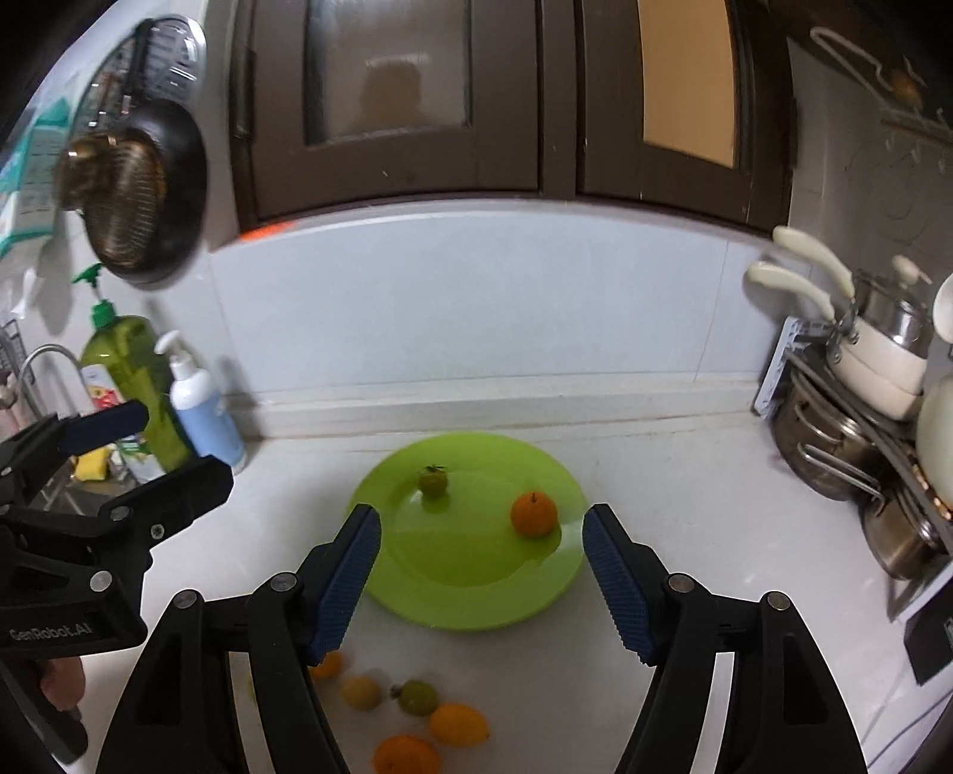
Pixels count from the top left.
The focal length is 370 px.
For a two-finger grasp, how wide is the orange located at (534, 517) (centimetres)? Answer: That'd be about 4.0 cm.
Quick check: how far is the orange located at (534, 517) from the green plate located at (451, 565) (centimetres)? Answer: I'd say 8.2 cm.
